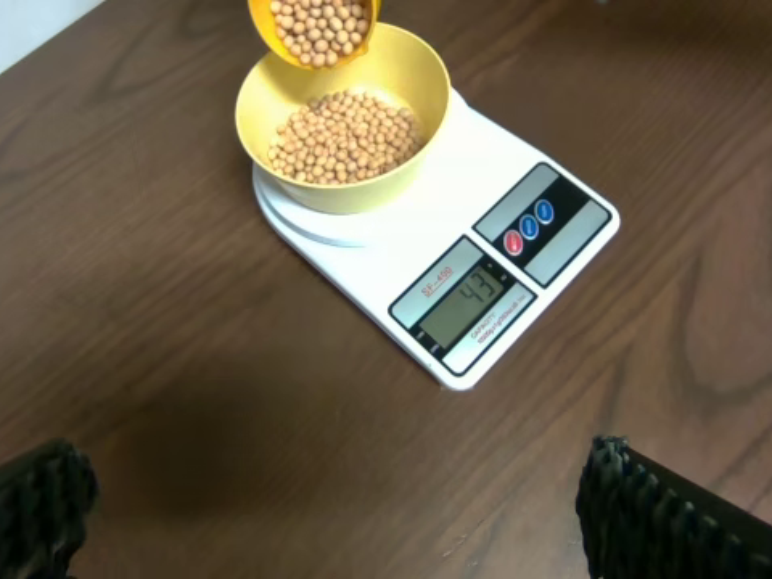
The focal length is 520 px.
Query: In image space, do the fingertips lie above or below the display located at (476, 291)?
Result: below
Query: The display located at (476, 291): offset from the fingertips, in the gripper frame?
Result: 3.1 inches to the right, 2.3 inches down, 7.7 inches forward
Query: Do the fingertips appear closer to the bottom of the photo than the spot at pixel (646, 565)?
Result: nope
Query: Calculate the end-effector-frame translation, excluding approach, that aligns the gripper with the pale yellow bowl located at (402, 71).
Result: 1.5 inches to the right, 2.1 inches up
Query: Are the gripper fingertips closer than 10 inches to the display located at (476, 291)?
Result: yep
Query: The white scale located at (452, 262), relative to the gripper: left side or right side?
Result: right
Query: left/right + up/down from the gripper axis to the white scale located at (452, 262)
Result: 2.6 inches to the right, 1.8 inches down
